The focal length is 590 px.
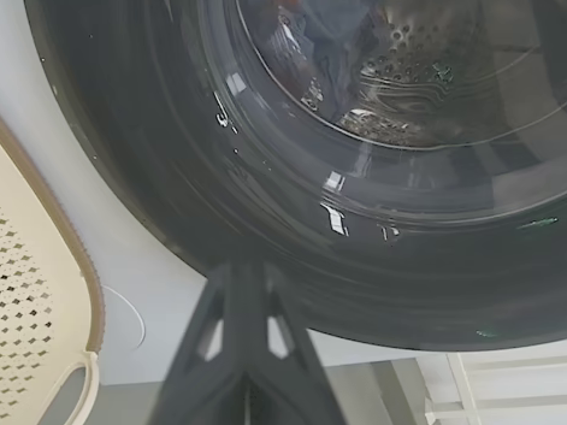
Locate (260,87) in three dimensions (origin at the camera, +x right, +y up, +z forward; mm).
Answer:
(-16, 87, 410)

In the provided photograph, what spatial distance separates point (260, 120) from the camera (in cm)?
41.5

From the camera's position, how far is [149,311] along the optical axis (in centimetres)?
55.0

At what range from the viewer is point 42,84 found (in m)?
0.417

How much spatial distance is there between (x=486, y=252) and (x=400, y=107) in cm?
11.4

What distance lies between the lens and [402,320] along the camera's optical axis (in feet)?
1.434

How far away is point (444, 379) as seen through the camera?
4.884 ft

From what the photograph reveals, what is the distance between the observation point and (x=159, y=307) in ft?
1.782

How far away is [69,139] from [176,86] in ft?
0.398

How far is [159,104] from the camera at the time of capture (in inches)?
14.67

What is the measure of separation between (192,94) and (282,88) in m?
0.070

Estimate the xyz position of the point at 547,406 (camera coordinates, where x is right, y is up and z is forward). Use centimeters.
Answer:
(62.3, -46.0, 145.6)

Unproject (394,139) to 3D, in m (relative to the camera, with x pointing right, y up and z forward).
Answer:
(0.079, 0.052, 0.427)

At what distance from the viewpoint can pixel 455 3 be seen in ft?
1.220

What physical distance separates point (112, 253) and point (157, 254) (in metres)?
0.041

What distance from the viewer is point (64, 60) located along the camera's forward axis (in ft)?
1.153

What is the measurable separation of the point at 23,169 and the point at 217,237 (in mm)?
165

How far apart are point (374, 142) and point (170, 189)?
0.150 m
